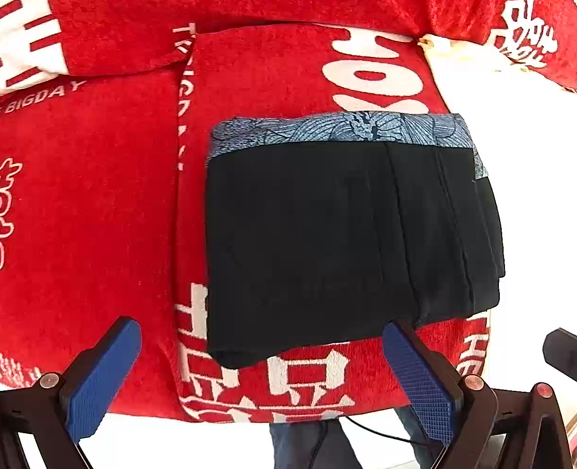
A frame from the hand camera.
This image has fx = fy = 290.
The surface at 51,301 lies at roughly 247 mm from the camera.
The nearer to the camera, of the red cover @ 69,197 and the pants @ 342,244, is the pants.
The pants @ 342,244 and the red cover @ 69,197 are 312 mm apart.
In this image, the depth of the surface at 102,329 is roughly 256 mm.
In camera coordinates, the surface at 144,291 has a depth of 273 mm.
